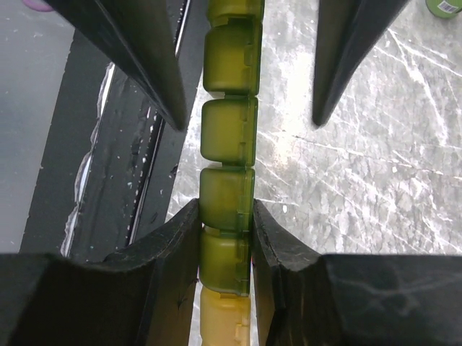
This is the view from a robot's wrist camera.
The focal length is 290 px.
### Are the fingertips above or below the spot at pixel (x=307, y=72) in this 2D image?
Below.

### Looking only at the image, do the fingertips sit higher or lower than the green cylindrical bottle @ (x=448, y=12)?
Lower.

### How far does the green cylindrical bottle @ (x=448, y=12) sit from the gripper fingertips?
39.1 cm.

